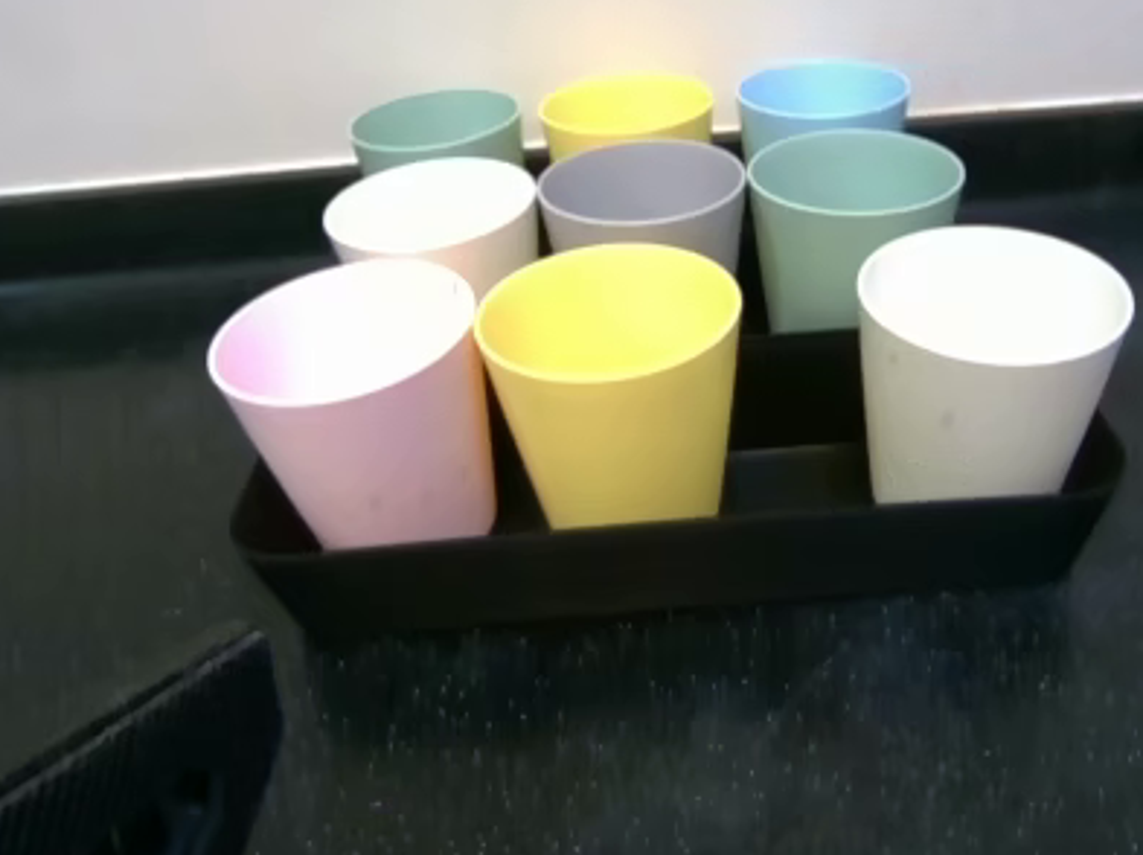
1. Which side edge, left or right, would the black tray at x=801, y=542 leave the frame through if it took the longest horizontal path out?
left
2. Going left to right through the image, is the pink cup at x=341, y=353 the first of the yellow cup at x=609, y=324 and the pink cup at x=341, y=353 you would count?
yes
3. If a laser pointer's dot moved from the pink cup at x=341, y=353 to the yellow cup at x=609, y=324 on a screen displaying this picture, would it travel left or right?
right
